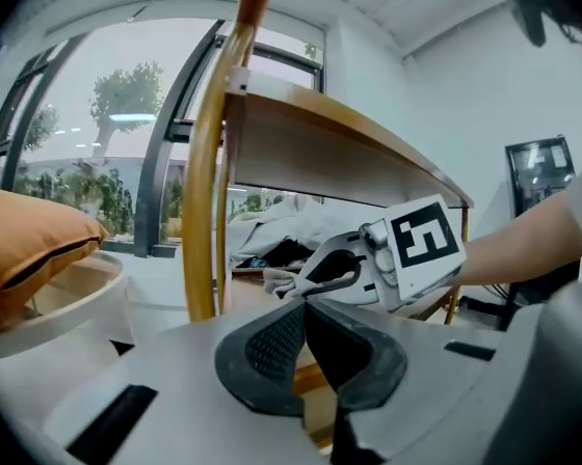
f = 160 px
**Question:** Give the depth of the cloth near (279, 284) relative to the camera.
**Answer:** 17.6 centimeters.

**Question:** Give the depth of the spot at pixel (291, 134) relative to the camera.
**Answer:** 11.5 centimeters.

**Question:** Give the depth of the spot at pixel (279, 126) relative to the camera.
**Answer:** 10.3 centimeters.

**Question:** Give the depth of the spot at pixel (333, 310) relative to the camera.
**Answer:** 9.0 centimeters.

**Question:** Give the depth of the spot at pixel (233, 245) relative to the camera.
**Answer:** 56.4 centimeters.

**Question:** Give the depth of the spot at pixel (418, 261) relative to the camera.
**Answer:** 10.9 centimeters.

